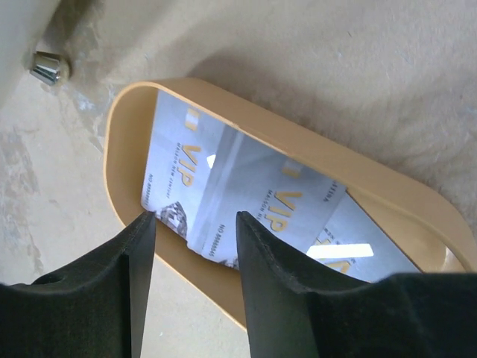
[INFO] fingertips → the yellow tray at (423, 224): 9 cm
